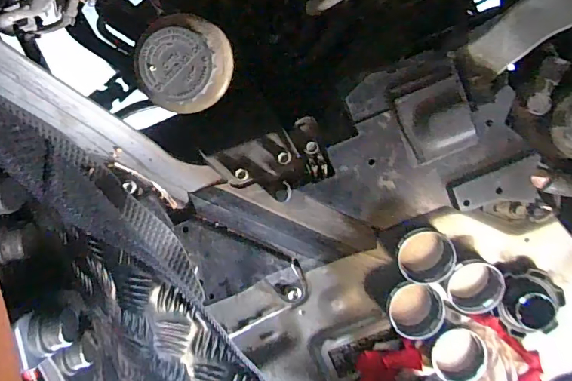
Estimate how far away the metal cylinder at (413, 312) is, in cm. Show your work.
Opposite edges: (387, 312), (445, 312)
Real size: about 5.4 cm
Size in the image = 445 - 387 = 58 px
Focal length: about 430 px
Distance from the camera = focal length * real size / size in the image = 430 * 5.4 / 58 = 40.0 cm
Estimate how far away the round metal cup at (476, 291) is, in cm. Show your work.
Opposite edges: (446, 288), (505, 288)
Real size: about 5.6 cm
Size in the image = 505 - 446 = 59 px
Distance from the camera = focal length * real size / size in the image = 430 * 5.6 / 59 = 40.8 cm
